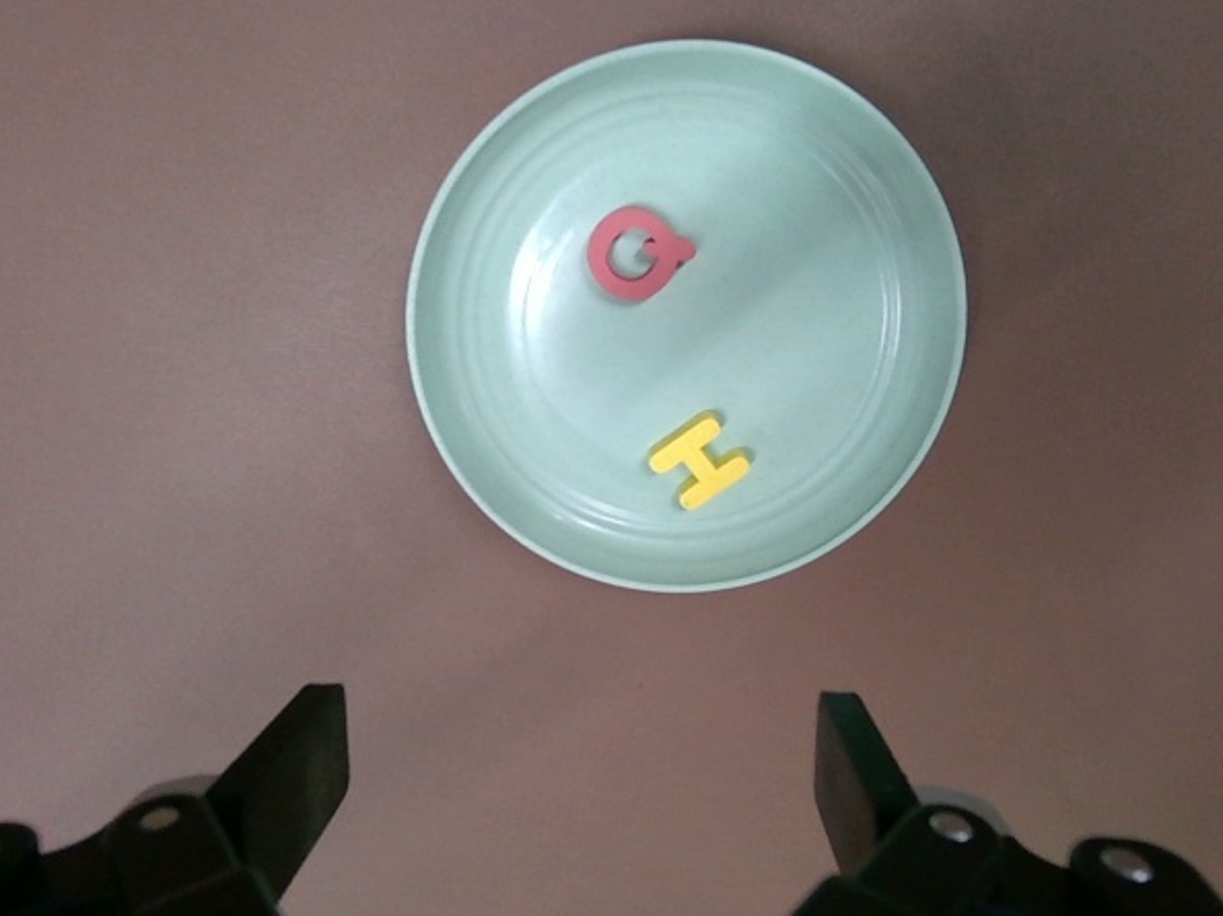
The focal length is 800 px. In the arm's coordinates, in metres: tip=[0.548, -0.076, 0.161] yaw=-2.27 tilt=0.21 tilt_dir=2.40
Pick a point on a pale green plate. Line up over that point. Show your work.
Pale green plate: at (834, 175)
Where the gripper would land: (611, 466)
Error right in the picture ~ 0.083 m
Error up in the picture ~ 0.110 m
Picture right, in the arm's axes = (cos(yaw), sin(yaw)) = (cos(-2.27), sin(-2.27)) = (-0.644, -0.765)
Picture up, in the arm's axes = (-sin(yaw), cos(yaw)) = (0.765, -0.644)
Move = error right * picture right + error up * picture up = 0.083 * (-0.644, -0.765) + 0.110 * (0.765, -0.644) = (0.031, -0.134) m
Target = tip + move = (0.548, -0.076) + (0.031, -0.134) = (0.579, -0.210) m
Length of the move = sqrt(0.031**2 + (-0.134)**2) = 0.138 m
Lined up to begin with (within 0.02 m)? 0.138 >= 0.02, so no
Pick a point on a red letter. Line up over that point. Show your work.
Red letter: at (633, 254)
Where the gripper would land: (611, 466)
Error right in the picture ~ 0.010 m
Error up in the picture ~ 0.084 m
Picture right, in the arm's axes = (cos(yaw), sin(yaw)) = (cos(-2.27), sin(-2.27)) = (-0.644, -0.765)
Picture up, in the arm's axes = (-sin(yaw), cos(yaw)) = (0.765, -0.644)
Move = error right * picture right + error up * picture up = 0.010 * (-0.644, -0.765) + 0.084 * (0.765, -0.644) = (0.058, -0.062) m
Target = tip + move = (0.548, -0.076) + (0.058, -0.062) = (0.606, -0.138) m
Length of the move = sqrt(0.058**2 + (-0.062)**2) = 0.085 m
Lined up to begin with (within 0.02 m)? 0.085 >= 0.02, so no
